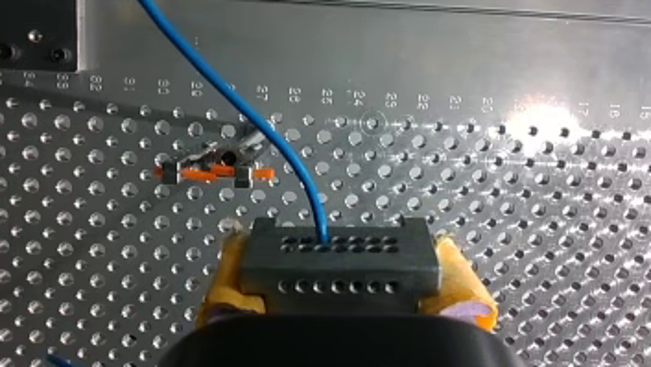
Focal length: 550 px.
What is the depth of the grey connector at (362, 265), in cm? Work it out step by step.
True span: about 4.2 cm
Edges: (240, 265), (437, 265)
Span in the image = 437 - 240 = 197 px
Depth = focal length * true span / span in the image = 550 * 4.2 / 197 = 11.7 cm
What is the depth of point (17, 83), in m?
0.34
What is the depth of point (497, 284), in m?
0.37
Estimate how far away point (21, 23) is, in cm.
32.6
